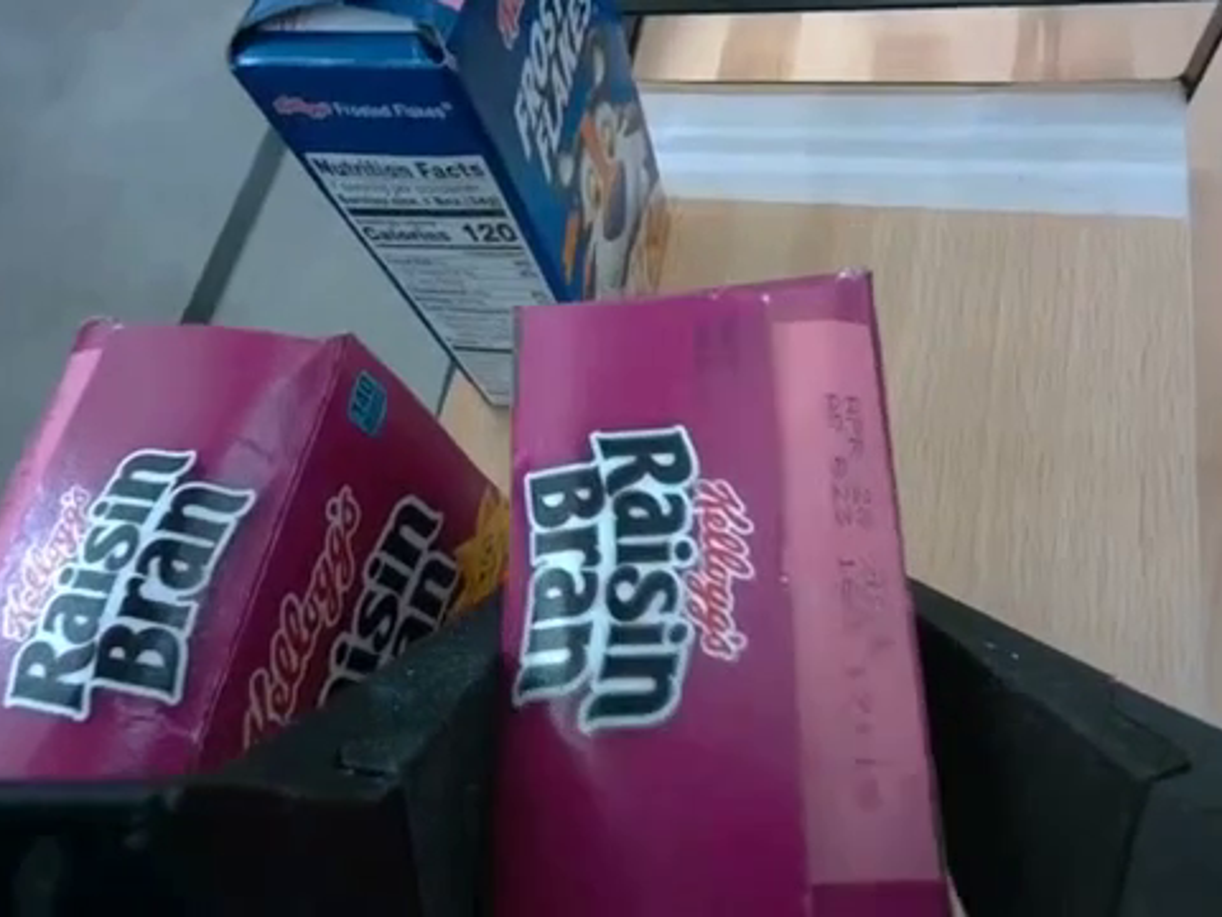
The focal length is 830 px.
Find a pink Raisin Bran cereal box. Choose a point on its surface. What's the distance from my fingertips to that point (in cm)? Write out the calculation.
Where the fingertips would meet: at (715, 611), depth ≈ 11.0 cm
Pink Raisin Bran cereal box: at (714, 785), depth ≈ 7.0 cm
Ahead = object depth − fingertip depth = 7.0 − 11.0 = -4.0 cm
Right of the fingertips ≈ -0.4 cm
Down from the fingertips ≈ 0.8 cm
Total distance = √(ahead² + right² + down²) = √((-4.0)² + (-0.4)² + 0.8²) = 4.1 cm
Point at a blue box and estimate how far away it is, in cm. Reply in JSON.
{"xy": [454, 110], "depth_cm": 13.1}
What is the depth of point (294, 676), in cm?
9.7
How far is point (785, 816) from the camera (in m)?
0.069
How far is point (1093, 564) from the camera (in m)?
0.190
